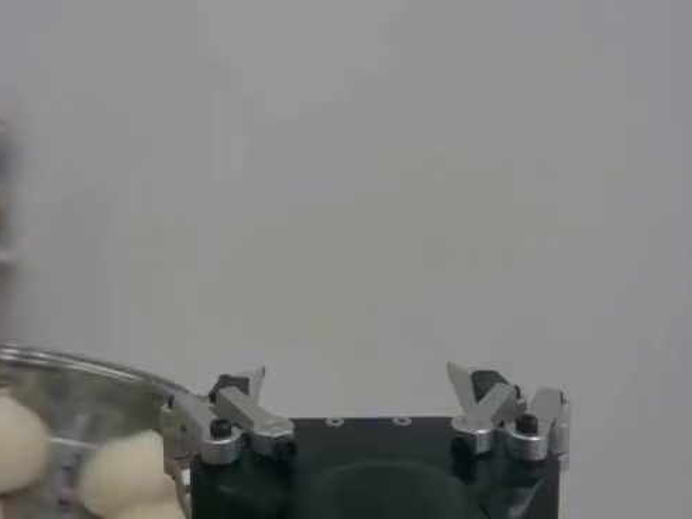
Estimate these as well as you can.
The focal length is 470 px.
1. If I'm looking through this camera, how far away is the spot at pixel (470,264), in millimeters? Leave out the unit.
600
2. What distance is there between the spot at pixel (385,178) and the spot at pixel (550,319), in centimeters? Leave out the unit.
28.1
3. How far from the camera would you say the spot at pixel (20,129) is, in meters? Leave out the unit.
0.979
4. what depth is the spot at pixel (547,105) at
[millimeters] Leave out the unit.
612
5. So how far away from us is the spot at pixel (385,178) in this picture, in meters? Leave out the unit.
0.649
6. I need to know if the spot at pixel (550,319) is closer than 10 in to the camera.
nope
